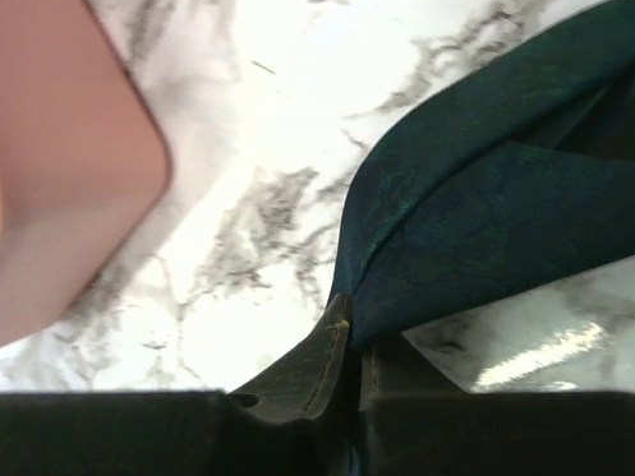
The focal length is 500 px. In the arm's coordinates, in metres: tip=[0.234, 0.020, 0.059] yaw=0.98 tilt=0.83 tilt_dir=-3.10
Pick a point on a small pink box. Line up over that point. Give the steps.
Small pink box: at (69, 156)
Where the gripper would land: (435, 267)
Gap right in the picture: about -0.144 m
Gap up in the picture: about 0.042 m
Picture right, in the arm's axes = (cos(yaw), sin(yaw)) = (cos(0.98), sin(0.98)) = (0.557, 0.830)
Picture up, in the arm's axes = (-sin(yaw), cos(yaw)) = (-0.830, 0.557)
Move = gap right * picture right + gap up * picture up = -0.144 * (0.557, 0.830) + 0.042 * (-0.830, 0.557) = (-0.115, -0.096) m
Goal = tip + move = (0.234, 0.020) + (-0.115, -0.096) = (0.119, -0.076) m
Length of the move = sqrt((-0.115)^2 + (-0.096)^2) = 0.150 m
Lined up to begin with (within 0.02 m)? 0.150 >= 0.02, so no
